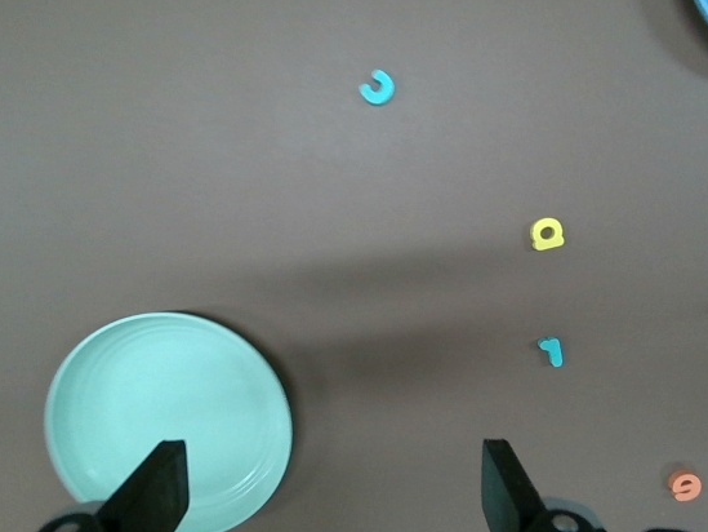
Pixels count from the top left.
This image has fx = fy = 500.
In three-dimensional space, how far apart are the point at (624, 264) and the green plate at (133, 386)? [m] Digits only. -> 0.424
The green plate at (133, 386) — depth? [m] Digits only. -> 0.425
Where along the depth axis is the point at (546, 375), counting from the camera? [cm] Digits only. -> 42.3
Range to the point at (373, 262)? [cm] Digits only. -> 41.0
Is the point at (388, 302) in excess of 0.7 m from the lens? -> no
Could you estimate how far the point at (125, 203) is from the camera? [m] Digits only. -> 0.405
